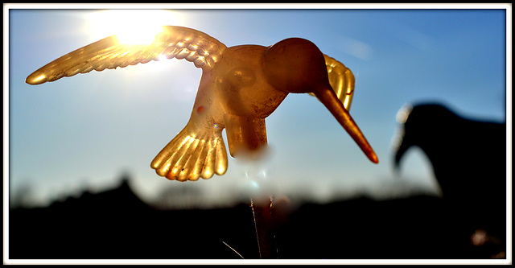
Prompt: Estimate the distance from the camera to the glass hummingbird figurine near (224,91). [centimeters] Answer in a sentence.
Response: The glass hummingbird figurine near (224,91) is at a depth of 14.1 cm.

